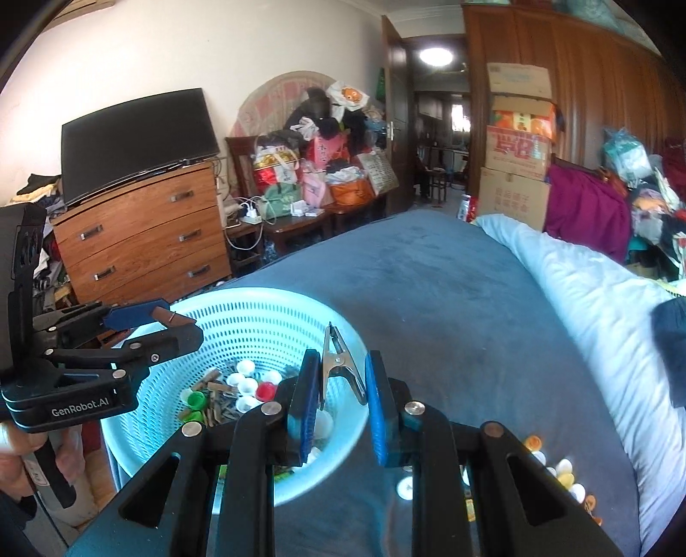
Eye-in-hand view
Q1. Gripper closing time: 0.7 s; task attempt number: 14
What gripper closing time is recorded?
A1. 0.7 s

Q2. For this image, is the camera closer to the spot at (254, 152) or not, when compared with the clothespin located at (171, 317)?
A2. no

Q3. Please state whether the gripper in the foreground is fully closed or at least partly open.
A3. Partly open

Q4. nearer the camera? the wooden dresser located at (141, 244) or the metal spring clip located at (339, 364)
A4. The nearer one is the metal spring clip.

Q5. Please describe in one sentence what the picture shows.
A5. The picture shows a cluttered bedroom in which a gripper with blue-lined jaws is positioned around a metal spring clip above a bed, beside a light blue plastic basket of small items.

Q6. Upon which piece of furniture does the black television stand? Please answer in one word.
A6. Dresser

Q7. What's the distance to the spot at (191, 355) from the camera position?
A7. Roughly 383mm.

